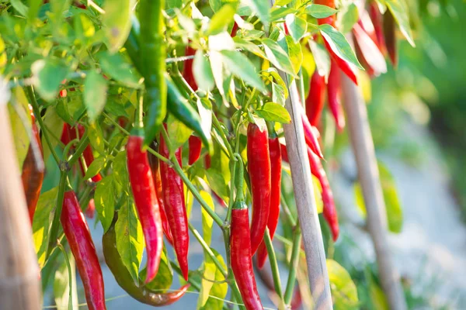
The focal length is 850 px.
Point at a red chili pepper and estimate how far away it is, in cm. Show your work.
Location: (175, 206)
Opposite edges: (161, 136), (186, 279)
Apparent span = sqrt((186 - 161)^2 + (279 - 136)^2) = 145 px
Actual span: about 11.1 cm
Depth = focal length * actual span / apparent span = 850 * 11.1 / 145 = 65.1 cm
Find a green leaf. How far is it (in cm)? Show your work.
Location: (130, 237)
Opposite edges: (126, 195), (135, 282)
Apparent span = sqrt((135 - 126)^2 + (282 - 195)^2) = 87 px
Actual span: about 6.8 cm
Depth = focal length * actual span / apparent span = 850 * 6.8 / 87 = 66.4 cm
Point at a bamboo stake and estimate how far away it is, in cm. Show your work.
Location: (371, 189)
Opposite edges: (348, 77), (397, 308)
Apparent span = sqrt((397 - 348)^2 + (308 - 77)^2) = 236 px
Actual span: about 28.7 cm
Depth = focal length * actual span / apparent span = 850 * 28.7 / 236 = 103.4 cm
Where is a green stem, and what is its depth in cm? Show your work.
Location: (57, 214)
Opposite edges: (46, 258), (64, 171)
Apparent span = sqrt((64 - 46)^2 + (258 - 171)^2) = 89 px
Actual span: about 7.0 cm
Depth = focal length * actual span / apparent span = 850 * 7.0 / 89 = 66.9 cm
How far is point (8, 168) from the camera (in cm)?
49.2
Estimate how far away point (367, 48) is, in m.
0.846
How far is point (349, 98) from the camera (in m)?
1.009
